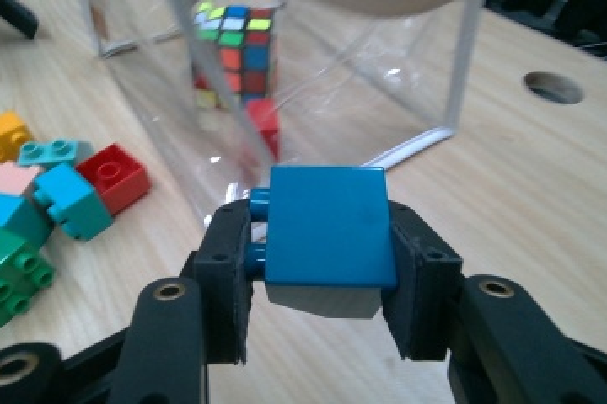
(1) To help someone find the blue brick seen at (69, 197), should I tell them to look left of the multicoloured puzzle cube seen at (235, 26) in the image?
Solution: yes
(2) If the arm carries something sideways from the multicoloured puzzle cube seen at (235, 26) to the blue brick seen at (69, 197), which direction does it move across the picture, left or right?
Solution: left
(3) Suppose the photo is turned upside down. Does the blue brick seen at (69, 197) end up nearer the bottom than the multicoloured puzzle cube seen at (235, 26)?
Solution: no
